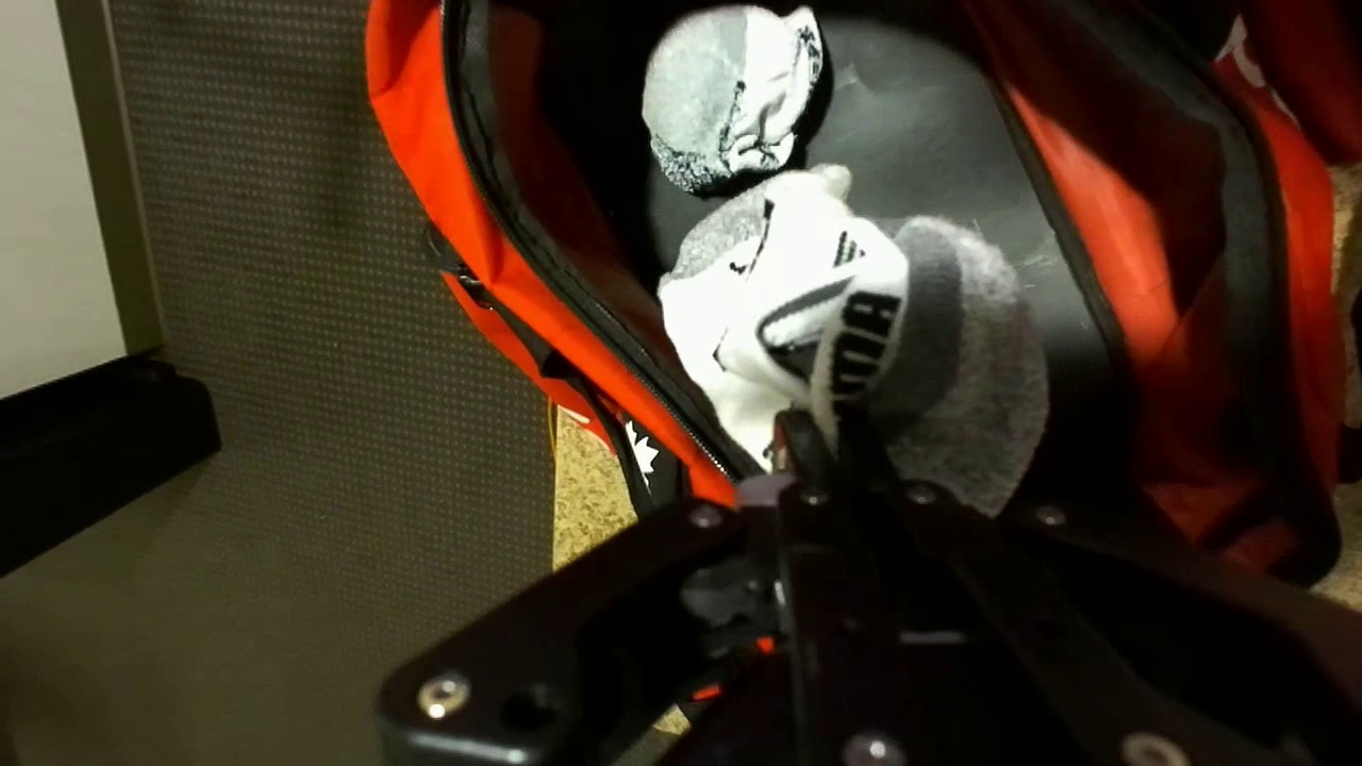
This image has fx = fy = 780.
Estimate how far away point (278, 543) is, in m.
2.00
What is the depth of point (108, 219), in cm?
165.7
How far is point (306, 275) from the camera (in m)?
1.69
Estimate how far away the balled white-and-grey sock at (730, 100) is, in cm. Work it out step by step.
True size ≈ 8.5 cm
Endpoints: (642, 95), (807, 105)
Size in the image = √((807 − 642)² + (105 − 95)²) = 165 px
Depth = focal length × true size / size in the image = 780 × 8.5 / 165 = 40.2 cm
